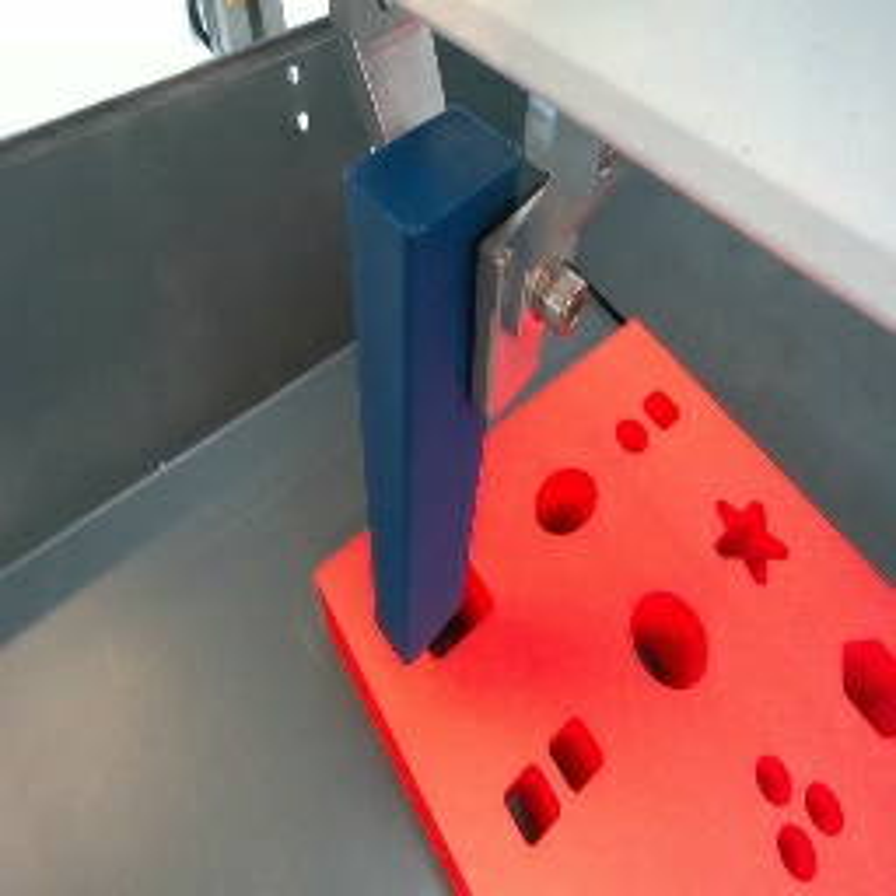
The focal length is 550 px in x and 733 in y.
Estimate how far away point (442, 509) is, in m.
0.167
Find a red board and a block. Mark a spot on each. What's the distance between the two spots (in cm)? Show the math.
Red board: pixel (575, 754), depth ~ 24.5 cm
Block: pixel (421, 208), depth ~ 10.8 cm
Gap in the image plane ~ 15.4 cm
Depth gap = 24.5 - 10.8 = 13.7 cm
Straight-line distance = sqrt(gap in the image plane**2 + depth gap**2) = sqrt(15.4**2 + 13.7**2) = 20.6 cm
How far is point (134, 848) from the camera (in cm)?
24.9
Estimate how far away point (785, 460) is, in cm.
34.5
